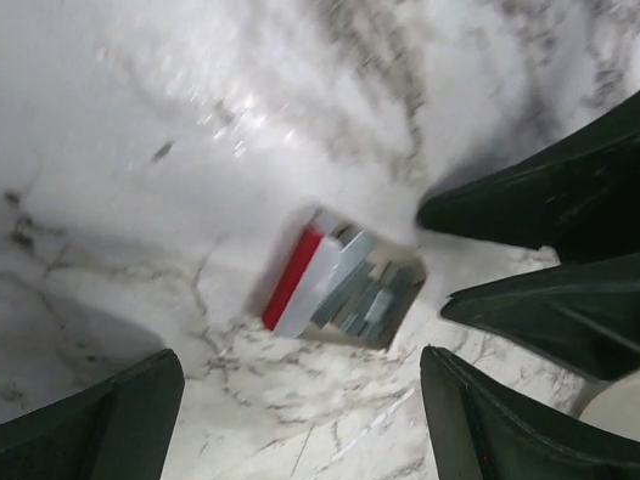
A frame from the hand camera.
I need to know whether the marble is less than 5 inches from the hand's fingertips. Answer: Yes.
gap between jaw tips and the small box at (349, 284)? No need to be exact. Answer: 2 inches.
